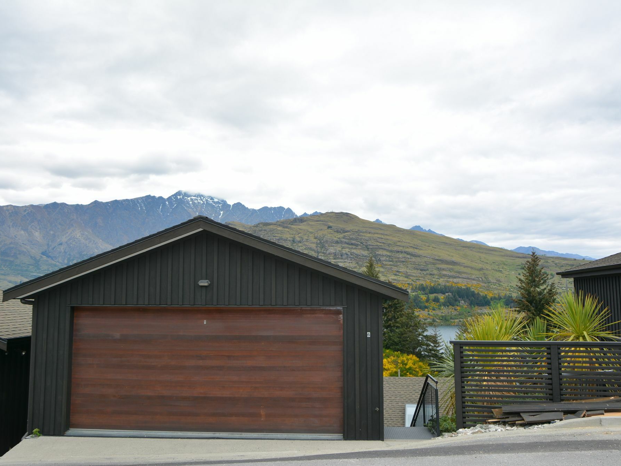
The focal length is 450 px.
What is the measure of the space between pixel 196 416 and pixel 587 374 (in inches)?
273

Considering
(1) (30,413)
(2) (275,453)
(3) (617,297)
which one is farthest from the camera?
(3) (617,297)

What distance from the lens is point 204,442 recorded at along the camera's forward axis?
7.97 m

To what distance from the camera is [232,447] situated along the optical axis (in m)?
7.65

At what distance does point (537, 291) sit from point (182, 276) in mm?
36256

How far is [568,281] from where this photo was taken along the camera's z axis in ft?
50.5

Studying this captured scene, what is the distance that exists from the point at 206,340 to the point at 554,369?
6.18m

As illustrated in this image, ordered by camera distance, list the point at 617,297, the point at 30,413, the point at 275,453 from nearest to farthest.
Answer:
the point at 275,453
the point at 30,413
the point at 617,297

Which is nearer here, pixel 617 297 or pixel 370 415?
pixel 370 415

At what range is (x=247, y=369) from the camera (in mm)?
8354

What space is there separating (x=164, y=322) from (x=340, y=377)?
3.51 meters

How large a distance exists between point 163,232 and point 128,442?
12.5 feet

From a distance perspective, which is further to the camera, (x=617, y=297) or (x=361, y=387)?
(x=617, y=297)

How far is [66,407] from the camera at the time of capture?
27.5 ft

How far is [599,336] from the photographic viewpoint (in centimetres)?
991

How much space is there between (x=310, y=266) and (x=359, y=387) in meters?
2.36

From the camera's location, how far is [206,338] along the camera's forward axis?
27.8ft

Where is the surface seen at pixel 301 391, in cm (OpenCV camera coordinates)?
(-16, 293, 824)

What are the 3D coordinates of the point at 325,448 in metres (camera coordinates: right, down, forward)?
(0.24, 3.55, 7.35)

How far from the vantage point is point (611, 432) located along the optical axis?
22.0ft

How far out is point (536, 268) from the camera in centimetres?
3845

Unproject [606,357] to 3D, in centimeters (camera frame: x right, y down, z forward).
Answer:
(510, 215, 773)
